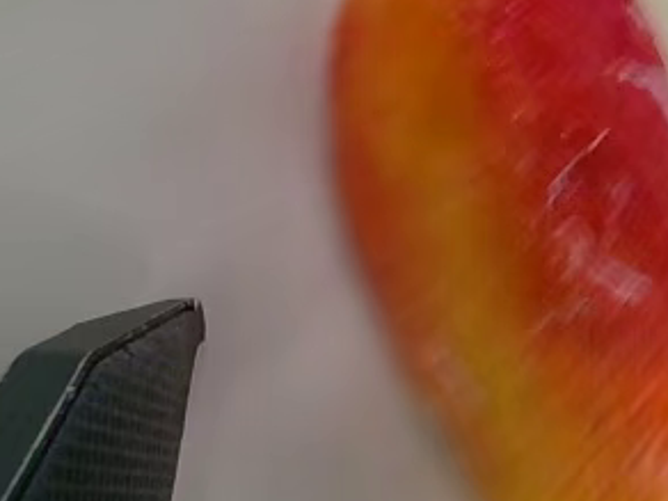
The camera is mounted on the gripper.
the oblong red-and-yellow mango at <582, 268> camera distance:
0.113 meters
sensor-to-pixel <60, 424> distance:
0.068 meters
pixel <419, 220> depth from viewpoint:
0.119 meters
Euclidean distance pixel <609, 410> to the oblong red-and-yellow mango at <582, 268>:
0.019 meters
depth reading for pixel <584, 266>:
0.113 meters
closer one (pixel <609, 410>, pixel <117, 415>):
pixel <117, 415>
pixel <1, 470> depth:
0.064 meters
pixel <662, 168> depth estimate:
0.121 meters
